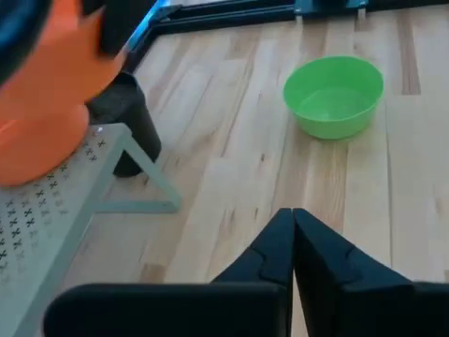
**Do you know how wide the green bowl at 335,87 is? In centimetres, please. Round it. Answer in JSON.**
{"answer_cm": 12}

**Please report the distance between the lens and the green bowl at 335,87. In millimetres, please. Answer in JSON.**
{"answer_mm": 420}

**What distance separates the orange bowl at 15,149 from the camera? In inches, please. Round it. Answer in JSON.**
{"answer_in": 8}

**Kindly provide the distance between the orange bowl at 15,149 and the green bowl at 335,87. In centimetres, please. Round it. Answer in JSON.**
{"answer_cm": 36}

